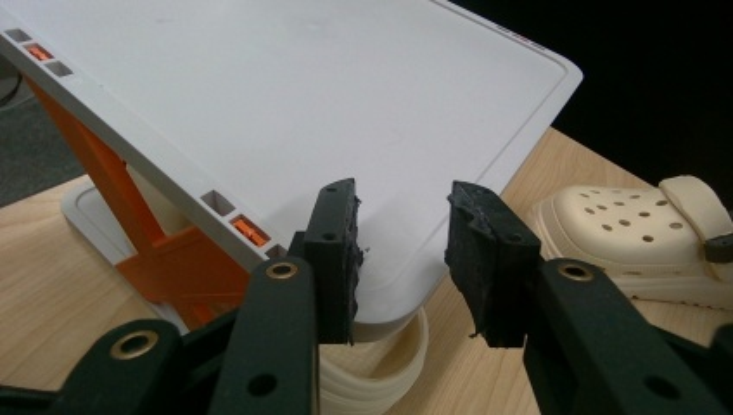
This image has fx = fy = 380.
Q: Quick one: depth of point (x=37, y=324)?
A: 8.9 inches.
Q: i need the depth for point (x=341, y=329)
A: 3.0 inches.
Q: Is point (x=199, y=305) more remote from the camera than point (x=40, y=156)?
A: No.
Q: Point (x=80, y=298) and point (x=63, y=156): which one is nearer to the camera?
A: Point (x=80, y=298).
Q: Work out how far point (x=581, y=116) is from the camera's viewpoint.
A: 30.1 inches.
Q: how far away is point (x=80, y=298) from point (x=341, y=329)
A: 9.8 inches.
Q: How far is point (x=581, y=116) away from point (x=63, y=156)?
A: 54.4 inches.
